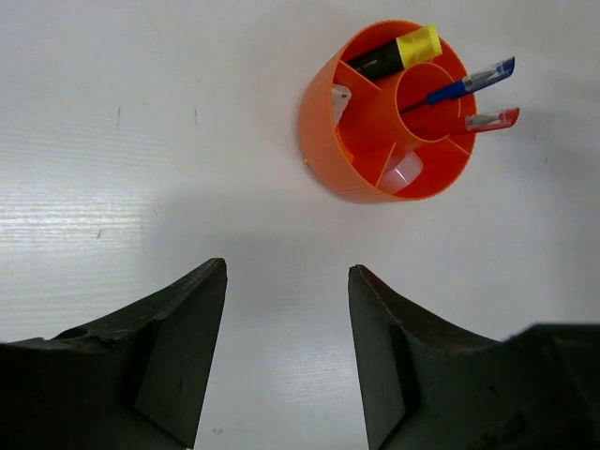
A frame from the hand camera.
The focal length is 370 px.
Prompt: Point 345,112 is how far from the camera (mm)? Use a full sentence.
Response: Seen from the camera, point 345,112 lies at a depth of 344 millimeters.

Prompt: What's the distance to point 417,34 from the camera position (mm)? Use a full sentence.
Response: Relative to the camera, point 417,34 sits at a depth of 303 millimeters.

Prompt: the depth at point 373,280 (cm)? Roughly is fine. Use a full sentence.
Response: From where the picture was taken, point 373,280 is about 12 centimeters away.

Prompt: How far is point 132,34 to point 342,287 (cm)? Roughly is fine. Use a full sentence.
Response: The distance from point 132,34 to point 342,287 is 31 centimeters.

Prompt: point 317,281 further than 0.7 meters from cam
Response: no

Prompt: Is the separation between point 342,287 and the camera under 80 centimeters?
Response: yes

